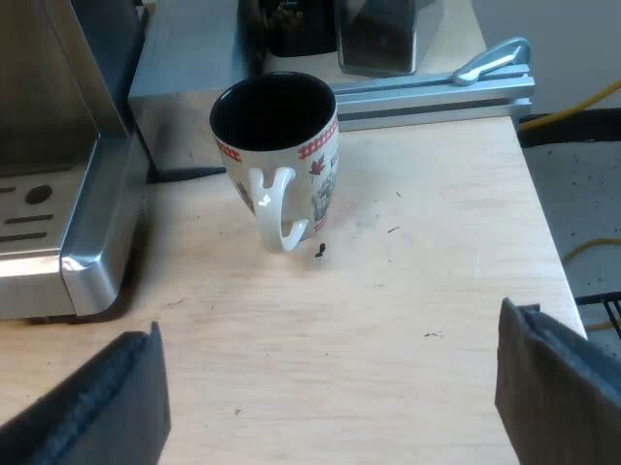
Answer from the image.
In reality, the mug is 0.07 meters wide.
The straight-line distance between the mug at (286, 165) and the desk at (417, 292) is 0.13 meters.
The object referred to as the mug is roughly 0.12 meters long.
